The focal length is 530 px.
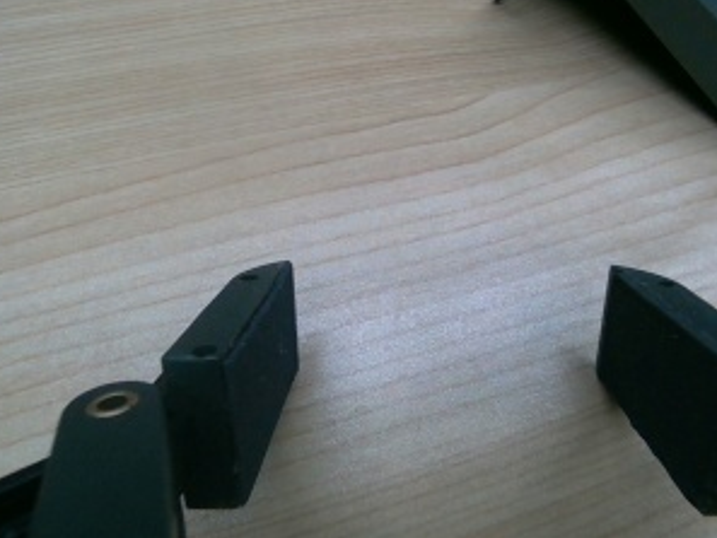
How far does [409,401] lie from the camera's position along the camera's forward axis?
0.107m

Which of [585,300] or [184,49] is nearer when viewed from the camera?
[585,300]

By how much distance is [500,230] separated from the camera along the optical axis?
0.412 feet

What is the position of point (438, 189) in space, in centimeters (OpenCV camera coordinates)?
(2.0, -2.0, 13.3)

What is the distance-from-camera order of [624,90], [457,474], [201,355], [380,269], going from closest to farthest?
[201,355]
[457,474]
[380,269]
[624,90]

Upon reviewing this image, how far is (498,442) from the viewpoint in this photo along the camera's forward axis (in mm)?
101

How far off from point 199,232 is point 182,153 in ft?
0.087

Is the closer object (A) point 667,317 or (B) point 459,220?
(A) point 667,317

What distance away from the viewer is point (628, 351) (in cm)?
8.2

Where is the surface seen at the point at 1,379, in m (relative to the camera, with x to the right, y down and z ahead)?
(-0.075, 0.023, 0.115)

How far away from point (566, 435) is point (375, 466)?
38mm

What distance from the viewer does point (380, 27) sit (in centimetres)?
16.4

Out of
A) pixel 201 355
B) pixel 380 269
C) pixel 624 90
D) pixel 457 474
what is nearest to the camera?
pixel 201 355

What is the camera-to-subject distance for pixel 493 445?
0.101 m

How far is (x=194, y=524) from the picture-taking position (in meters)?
0.096

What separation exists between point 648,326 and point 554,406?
3.4cm

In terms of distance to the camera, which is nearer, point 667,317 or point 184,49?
point 667,317

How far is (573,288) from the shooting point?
0.383 feet

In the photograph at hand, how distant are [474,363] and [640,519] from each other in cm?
4.2

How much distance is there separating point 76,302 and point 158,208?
0.095 ft

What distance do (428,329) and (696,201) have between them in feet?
0.254

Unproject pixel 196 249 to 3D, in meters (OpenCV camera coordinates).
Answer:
(-0.038, -0.005, 0.128)

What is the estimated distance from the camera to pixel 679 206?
126 mm
